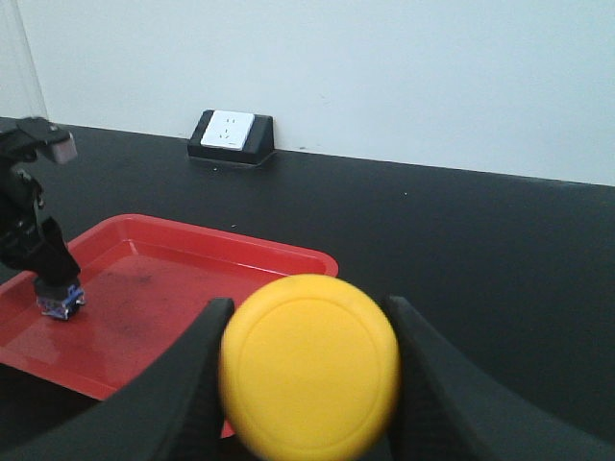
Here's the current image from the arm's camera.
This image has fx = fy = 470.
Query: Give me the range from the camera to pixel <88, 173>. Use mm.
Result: 859 millimeters.
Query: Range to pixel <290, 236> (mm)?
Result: 662 millimeters.
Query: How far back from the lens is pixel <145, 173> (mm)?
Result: 861 millimeters.
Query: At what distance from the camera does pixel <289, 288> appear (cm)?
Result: 11 centimeters.
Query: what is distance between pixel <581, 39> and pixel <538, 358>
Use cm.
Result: 51 centimeters.
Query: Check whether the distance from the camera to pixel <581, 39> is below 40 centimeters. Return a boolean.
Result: False
